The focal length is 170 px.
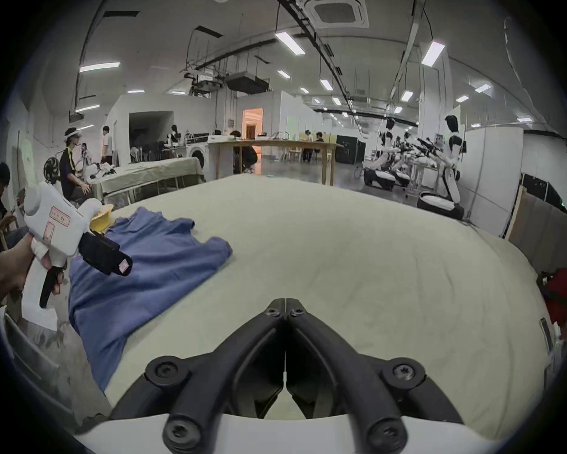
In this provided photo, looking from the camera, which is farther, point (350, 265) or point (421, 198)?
point (421, 198)

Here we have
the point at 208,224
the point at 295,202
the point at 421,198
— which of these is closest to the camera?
the point at 208,224

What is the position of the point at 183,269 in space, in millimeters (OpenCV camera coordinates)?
(-175, 74, 263)

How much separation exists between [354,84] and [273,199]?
27.979ft

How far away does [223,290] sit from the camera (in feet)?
0.835

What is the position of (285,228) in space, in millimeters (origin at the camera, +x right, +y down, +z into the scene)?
(7, 3, 466)

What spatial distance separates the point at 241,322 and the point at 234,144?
2.307 m

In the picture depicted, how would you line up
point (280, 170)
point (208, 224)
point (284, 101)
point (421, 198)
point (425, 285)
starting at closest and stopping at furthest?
1. point (425, 285)
2. point (208, 224)
3. point (421, 198)
4. point (280, 170)
5. point (284, 101)

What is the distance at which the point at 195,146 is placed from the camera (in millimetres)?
2275

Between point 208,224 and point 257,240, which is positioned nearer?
point 257,240

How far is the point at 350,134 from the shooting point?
260.81 inches

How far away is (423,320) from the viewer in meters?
0.188

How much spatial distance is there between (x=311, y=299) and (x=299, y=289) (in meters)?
0.027

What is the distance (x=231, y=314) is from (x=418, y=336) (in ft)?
0.898

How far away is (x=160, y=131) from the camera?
195.73 inches

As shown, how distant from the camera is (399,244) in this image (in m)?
0.407

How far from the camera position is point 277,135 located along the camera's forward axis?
86.17 inches

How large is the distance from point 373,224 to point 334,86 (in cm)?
833.3

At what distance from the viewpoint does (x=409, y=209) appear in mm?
726

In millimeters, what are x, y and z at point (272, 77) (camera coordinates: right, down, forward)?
(-497, -6311, 5489)

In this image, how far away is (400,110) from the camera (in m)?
5.181

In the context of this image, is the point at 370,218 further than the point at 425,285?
Yes

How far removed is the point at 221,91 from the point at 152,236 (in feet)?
27.535
